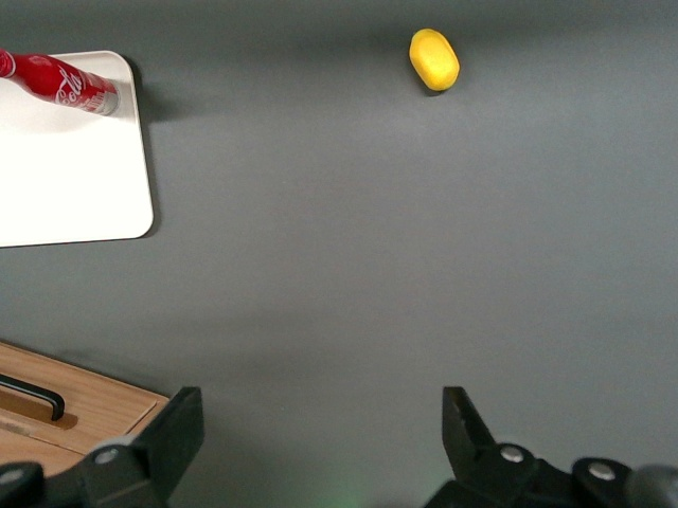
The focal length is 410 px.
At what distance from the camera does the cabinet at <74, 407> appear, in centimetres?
58.0 cm

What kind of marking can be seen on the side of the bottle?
It has pale, flowing script lettering on its side.

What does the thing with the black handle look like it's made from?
It looks like it is made of wood, or something with a wood-grain finish.

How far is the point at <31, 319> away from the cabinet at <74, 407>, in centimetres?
18.0 cm

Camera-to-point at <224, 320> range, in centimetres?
64.7 cm

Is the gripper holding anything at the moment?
No, nothing

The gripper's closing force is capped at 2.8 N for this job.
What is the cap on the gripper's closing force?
2.8 N

